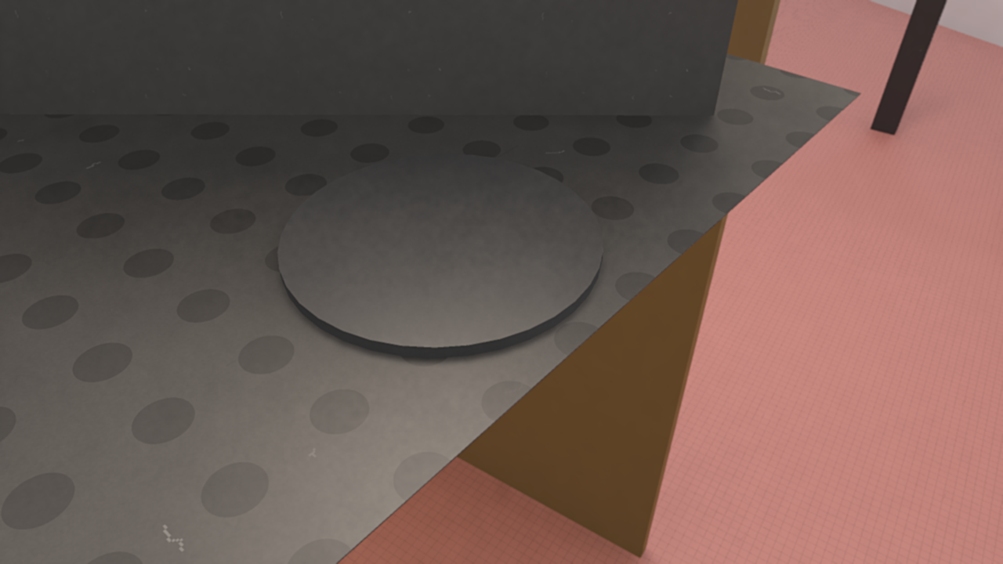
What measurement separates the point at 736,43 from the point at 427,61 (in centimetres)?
45.4

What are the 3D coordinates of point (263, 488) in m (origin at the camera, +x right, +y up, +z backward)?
(-0.053, -0.046, -0.166)

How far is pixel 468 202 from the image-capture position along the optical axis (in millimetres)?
248

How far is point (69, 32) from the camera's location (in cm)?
28.1

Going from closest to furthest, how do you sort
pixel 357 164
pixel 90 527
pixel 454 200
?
1. pixel 90 527
2. pixel 454 200
3. pixel 357 164

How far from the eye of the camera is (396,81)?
0.30 m

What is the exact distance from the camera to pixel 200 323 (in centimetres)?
20.8

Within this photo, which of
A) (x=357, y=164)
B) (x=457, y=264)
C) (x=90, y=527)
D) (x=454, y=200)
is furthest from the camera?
(x=357, y=164)

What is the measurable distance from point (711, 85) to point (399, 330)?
0.17 m

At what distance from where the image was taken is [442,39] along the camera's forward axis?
28.5cm

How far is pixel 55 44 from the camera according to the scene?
0.28 m

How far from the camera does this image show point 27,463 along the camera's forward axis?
0.17m

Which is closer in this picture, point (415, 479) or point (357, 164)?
point (415, 479)

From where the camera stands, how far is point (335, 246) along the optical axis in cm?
22.9

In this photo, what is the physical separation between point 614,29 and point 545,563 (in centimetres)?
103.1

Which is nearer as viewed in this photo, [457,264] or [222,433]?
[222,433]

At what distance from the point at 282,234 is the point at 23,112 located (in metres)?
0.15

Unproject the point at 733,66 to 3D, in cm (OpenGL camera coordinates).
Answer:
(10.7, 9.9, -34.5)

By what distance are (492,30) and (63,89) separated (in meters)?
0.17

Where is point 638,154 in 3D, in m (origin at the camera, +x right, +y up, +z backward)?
(0.052, 0.048, -0.282)

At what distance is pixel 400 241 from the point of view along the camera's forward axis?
0.23m

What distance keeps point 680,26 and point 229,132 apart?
0.586ft

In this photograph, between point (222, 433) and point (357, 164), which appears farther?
point (357, 164)
